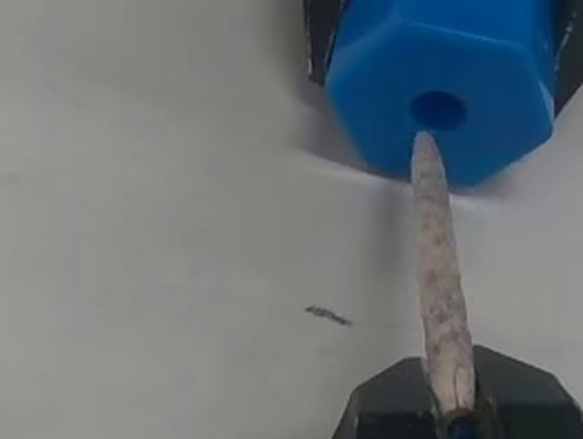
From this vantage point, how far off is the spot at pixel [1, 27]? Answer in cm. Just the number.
14.4
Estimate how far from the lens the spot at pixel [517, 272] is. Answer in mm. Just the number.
128
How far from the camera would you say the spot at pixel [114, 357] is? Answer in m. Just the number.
0.114
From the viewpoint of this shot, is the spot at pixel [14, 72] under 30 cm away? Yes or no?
yes
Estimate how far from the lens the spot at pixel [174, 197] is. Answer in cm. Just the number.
13.0
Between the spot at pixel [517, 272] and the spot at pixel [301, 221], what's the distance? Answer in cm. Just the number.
3.3
